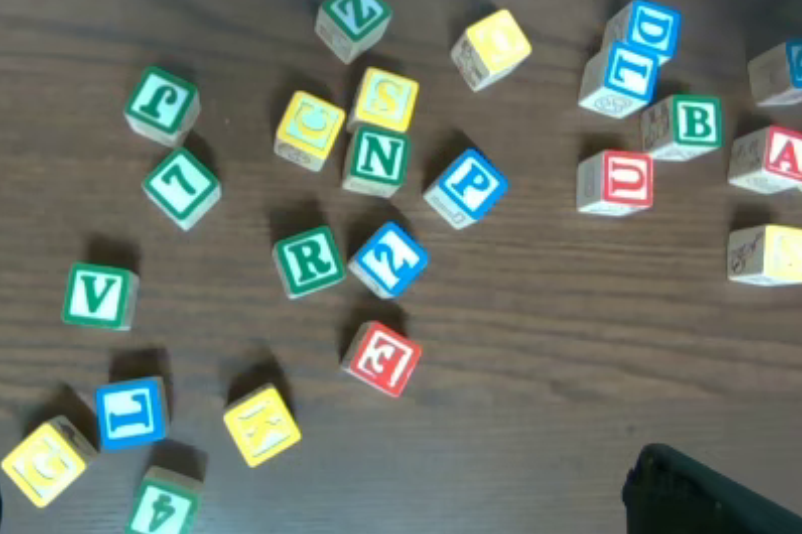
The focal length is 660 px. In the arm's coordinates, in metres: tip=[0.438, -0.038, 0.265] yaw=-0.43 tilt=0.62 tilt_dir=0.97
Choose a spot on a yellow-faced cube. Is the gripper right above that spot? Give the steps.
Yellow-faced cube: pixel (389, 91)
Going straight down, the gripper lands at: (248, 392)
Offset right in the picture ≈ 0.074 m
Offset up in the picture ≈ 0.162 m
Picture right, in the arm's axes = (cos(yaw), sin(yaw)) = (cos(-0.43), sin(-0.43)) = (0.909, -0.417)
Picture up, in the arm's axes = (-sin(yaw), cos(yaw)) = (0.417, 0.909)
Move = offset right * picture right + offset up * picture up = 0.074 * (0.909, -0.417) + 0.162 * (0.417, 0.909) = (0.135, 0.116) m
New position = tip + move = (0.438, -0.038) + (0.135, 0.116) = (0.573, 0.078) m
Distance to move = sqrt(0.135^2 + 0.116^2) = 0.178 m
Lined up (within 0.02 m)? 0.178 >= 0.02, so no
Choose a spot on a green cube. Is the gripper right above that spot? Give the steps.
Green cube: pixel (309, 260)
Going straight down, the gripper lands at: (248, 392)
Offset right in the picture ≈ 0.030 m
Offset up in the picture ≈ 0.068 m
Picture right, in the arm's axes = (cos(yaw), sin(yaw)) = (cos(-0.43), sin(-0.43)) = (0.909, -0.417)
Picture up, in the arm's axes = (-sin(yaw), cos(yaw)) = (0.417, 0.909)
Move = offset right * picture right + offset up * picture up = 0.030 * (0.909, -0.417) + 0.068 * (0.417, 0.909) = (0.056, 0.049) m
New position = tip + move = (0.438, -0.038) + (0.056, 0.049) = (0.494, 0.011) m
Distance to move = sqrt(0.056^2 + 0.049^2) = 0.074 m
Lined up (within 0.02 m)? 0.074 >= 0.02, so no
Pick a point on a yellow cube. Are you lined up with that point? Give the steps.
Yellow cube: pixel (258, 422)
Going straight down, the gripper lands at: (248, 392)
Offset right in the picture ≈ 0.006 m
Offset up in the picture ≈ -0.015 m
Picture right, in the arm's axes = (cos(yaw), sin(yaw)) = (cos(-0.43), sin(-0.43)) = (0.909, -0.417)
Picture up, in the arm's axes = (-sin(yaw), cos(yaw)) = (0.417, 0.909)
Move = offset right * picture right + offset up * picture up = 0.006 * (0.909, -0.417) + (-0.015) * (0.417, 0.909) = (-0.001, -0.016) m
New position = tip + move = (0.438, -0.038) + (-0.001, -0.016) = (0.437, -0.054) m
Distance to move = sqrt((-0.001)^2 + (-0.016)^2) = 0.016 m
Lined up (within 0.02 m)? 0.016 < 0.02, so yes
